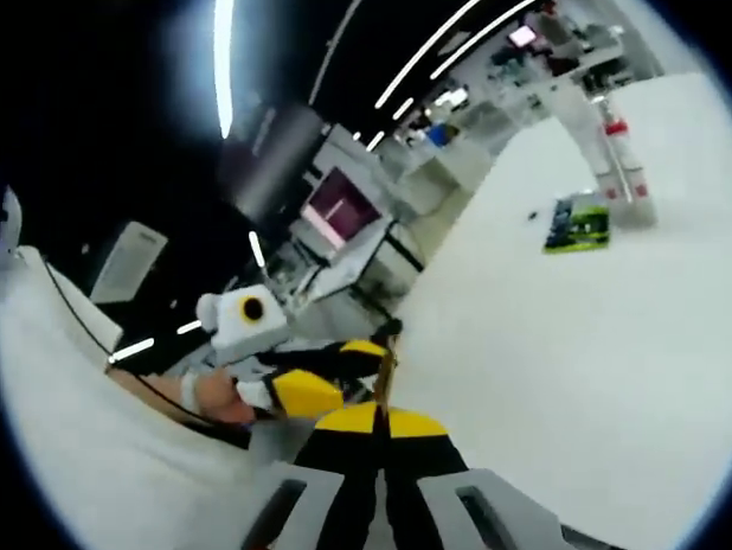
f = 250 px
Between the spot at pixel x=476, y=203 and the spot at pixel x=489, y=414, the one lying at greater depth is the spot at pixel x=476, y=203.
The spot at pixel x=332, y=217 has a depth from the camera of eight hundred sixty-seven millimetres.
Measured in 3D, the distance from the spot at pixel x=476, y=203 to the spot at pixel x=212, y=125 is two thousand six hundred fifty-eight millimetres.
The distance between the lens and the spot at pixel x=235, y=133 is six hundred seventy-seven millimetres.
From the viewpoint, the spot at pixel x=468, y=149 is farther than the spot at pixel x=558, y=307 by approximately two thousand twenty-two millimetres.
